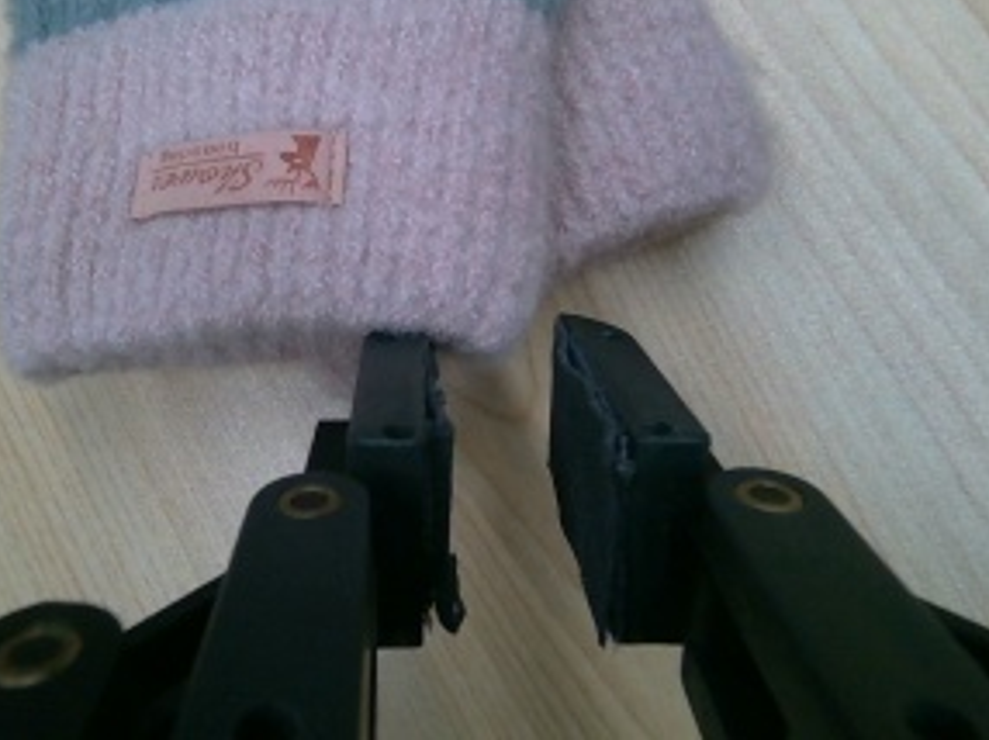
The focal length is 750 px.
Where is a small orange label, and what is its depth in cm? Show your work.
Location: (274, 167)
Opposite edges: (140, 181), (343, 164)
Span in the image = √((343 − 140)² + (181 − 164)²) = 204 px
Real span ≈ 3.0 cm
Distance from the camera = focal length × real span / span in the image = 750 × 3.0 / 204 = 11.0 cm
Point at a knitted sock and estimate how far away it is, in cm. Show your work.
Location: (216, 25)
Opposite edges: (5, 143), (548, 143)
Span in the image = 548 − 5 = 543 px
Real span ≈ 8.4 cm
Distance from the camera = focal length × real span / span in the image = 750 × 8.4 / 543 = 11.6 cm
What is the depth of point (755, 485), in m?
0.071
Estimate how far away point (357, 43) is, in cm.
11.0
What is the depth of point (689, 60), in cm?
12.3
